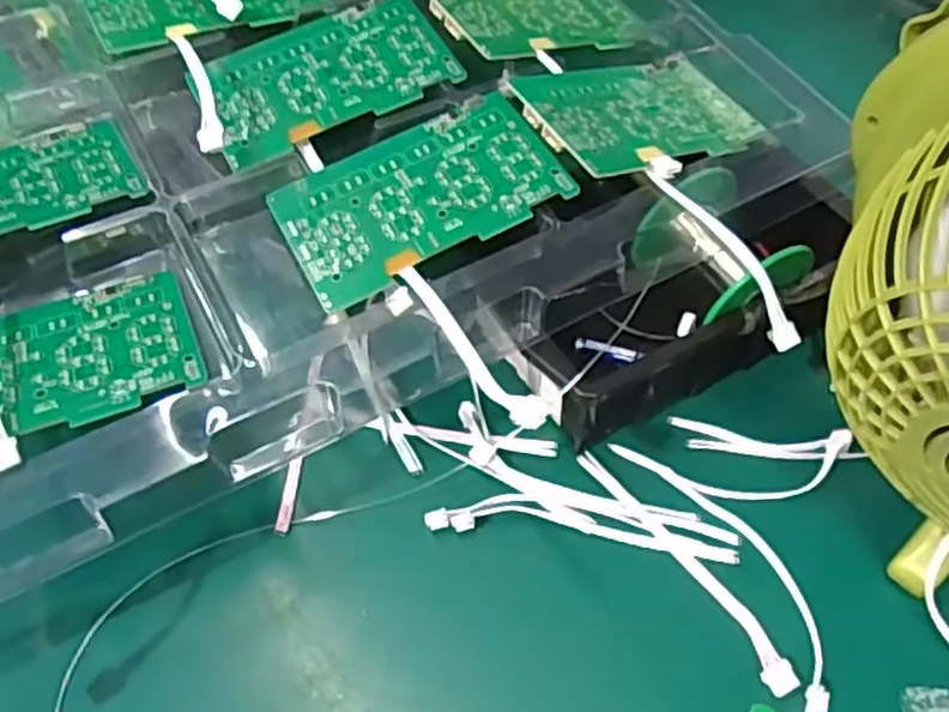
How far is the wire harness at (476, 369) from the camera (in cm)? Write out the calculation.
Edges: (395, 273), (542, 425)
True span: about 8.7 cm
Span in pixels = sqrt((542 - 395)^2 + (425 - 273)^2) = 211 px
Focal length: about 800 px
Distance from the camera = focal length * true span / span in pixels = 800 * 8.7 / 211 = 33.0 cm
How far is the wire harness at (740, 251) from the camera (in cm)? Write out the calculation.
Edges: (651, 148), (798, 345)
True span: about 11.6 cm
Span in pixels = sqrt((798 - 651)^2 + (345 - 148)^2) = 246 px
Distance from the camera = focal length * true span / span in pixels = 800 * 11.6 / 246 = 37.7 cm
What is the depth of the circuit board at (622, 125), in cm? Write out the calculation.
Edges: (509, 80), (765, 131)
True span: about 13.8 cm
Span in pixels = sqrt((765 - 509)^2 + (131 - 80)^2) = 261 px
Distance from the camera = focal length * true span / span in pixels = 800 * 13.8 / 261 = 42.3 cm
